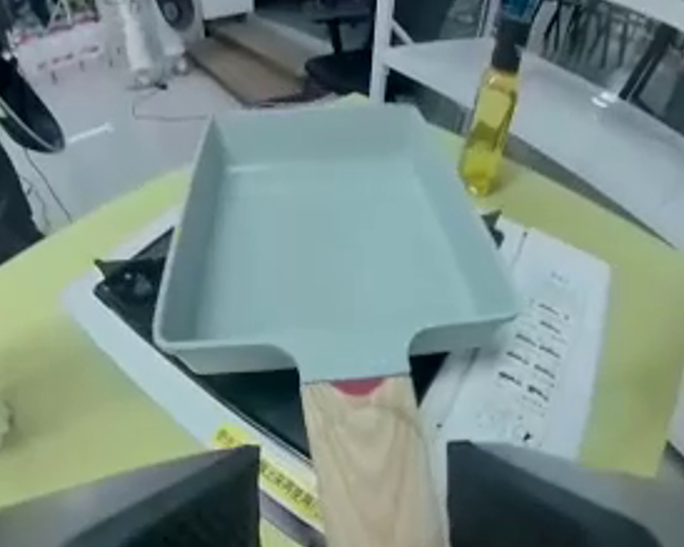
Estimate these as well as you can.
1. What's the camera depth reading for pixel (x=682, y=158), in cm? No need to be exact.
About 83 cm.
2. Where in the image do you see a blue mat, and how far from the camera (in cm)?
I can't spot any blue mat.
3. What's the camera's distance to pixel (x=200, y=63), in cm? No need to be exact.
About 271 cm.
